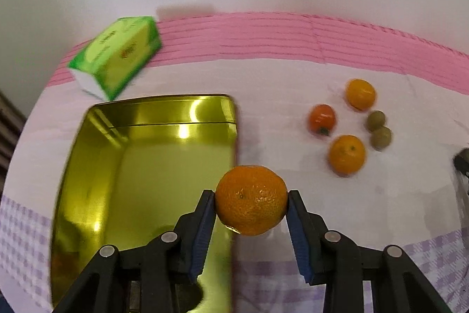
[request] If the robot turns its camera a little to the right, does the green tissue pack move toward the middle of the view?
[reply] no
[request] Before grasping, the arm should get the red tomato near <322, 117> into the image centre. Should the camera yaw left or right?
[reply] right
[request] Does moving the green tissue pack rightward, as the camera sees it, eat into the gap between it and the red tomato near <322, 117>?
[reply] yes
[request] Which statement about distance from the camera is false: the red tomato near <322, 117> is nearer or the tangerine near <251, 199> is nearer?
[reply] the red tomato is nearer
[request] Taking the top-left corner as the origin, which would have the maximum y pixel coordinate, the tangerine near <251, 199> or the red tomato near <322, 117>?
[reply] the tangerine
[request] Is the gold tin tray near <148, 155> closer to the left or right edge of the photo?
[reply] left
